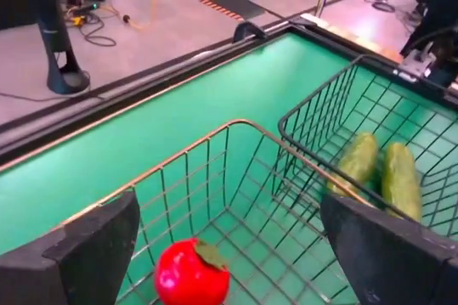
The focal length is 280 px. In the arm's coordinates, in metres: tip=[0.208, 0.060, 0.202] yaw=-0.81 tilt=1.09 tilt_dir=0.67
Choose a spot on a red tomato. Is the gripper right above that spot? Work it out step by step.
Red tomato: at (189, 272)
Where the gripper would land: below the image
Gap right in the image: about -0.003 m
Gap up in the image: about 0.023 m
Image right, in the arm's axes = (cos(yaw), sin(yaw)) = (cos(-0.81), sin(-0.81)) = (0.689, -0.724)
Image up, in the arm's axes = (-sin(yaw), cos(yaw)) = (0.724, 0.689)
Move = gap right * image right + gap up * image up = -0.003 * (0.689, -0.724) + 0.023 * (0.724, 0.689) = (0.015, 0.018) m
Goal = tip + move = (0.208, 0.060) + (0.015, 0.018) = (0.223, 0.078) m
Distance to move = sqrt(0.015^2 + 0.018^2) = 0.023 m
Lined up (within 0.02 m)? 0.023 >= 0.02, so no
